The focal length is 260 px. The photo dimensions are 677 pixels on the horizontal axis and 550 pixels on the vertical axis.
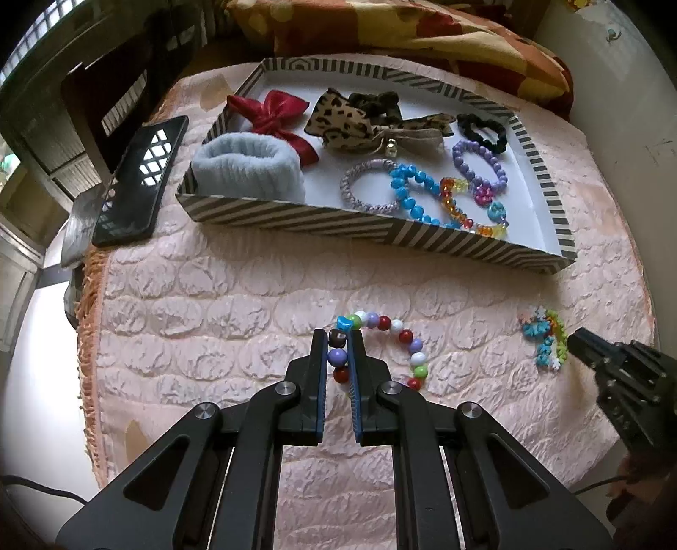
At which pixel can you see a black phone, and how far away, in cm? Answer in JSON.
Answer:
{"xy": [139, 177], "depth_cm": 18.2}

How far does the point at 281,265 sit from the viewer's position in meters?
0.171

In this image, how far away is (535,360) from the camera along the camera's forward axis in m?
0.160

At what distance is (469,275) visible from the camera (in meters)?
0.180

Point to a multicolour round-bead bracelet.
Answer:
(397, 334)

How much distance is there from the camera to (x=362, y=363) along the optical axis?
0.094 m

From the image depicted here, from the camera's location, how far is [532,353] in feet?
0.533

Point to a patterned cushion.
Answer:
[423, 34]

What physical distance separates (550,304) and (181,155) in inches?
14.83

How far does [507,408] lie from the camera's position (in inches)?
5.71

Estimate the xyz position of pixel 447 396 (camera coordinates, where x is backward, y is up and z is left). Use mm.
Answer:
(-148, -79, -74)

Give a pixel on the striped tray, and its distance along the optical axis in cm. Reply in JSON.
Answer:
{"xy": [296, 215], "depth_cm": 15.6}

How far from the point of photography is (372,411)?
71mm

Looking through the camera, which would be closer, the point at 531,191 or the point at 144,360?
the point at 144,360

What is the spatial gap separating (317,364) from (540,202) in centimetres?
27.2

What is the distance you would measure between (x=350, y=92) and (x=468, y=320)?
268mm

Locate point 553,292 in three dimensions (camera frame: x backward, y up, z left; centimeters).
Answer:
(-18.4, -1.6, -20.7)

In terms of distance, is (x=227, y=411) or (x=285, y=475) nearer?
(x=227, y=411)

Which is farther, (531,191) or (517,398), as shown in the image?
(531,191)

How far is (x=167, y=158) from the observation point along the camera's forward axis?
0.627 ft

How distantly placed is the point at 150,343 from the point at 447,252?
0.221m
